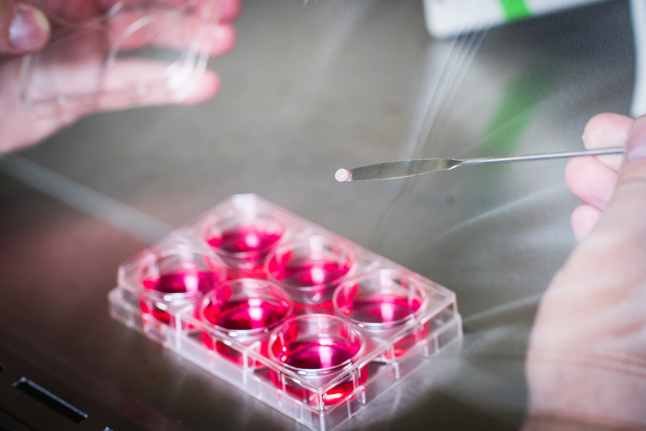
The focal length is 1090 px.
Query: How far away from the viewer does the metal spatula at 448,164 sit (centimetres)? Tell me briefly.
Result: Roughly 38.7 cm.
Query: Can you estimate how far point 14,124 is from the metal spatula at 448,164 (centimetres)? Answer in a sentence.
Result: They're about 24.3 cm apart.
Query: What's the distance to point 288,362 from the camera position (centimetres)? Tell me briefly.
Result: 38.3 cm, roughly.
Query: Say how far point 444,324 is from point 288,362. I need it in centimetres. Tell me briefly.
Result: approx 6.0 cm
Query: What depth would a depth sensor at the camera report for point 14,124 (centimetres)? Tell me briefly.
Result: About 52.9 cm from the camera.
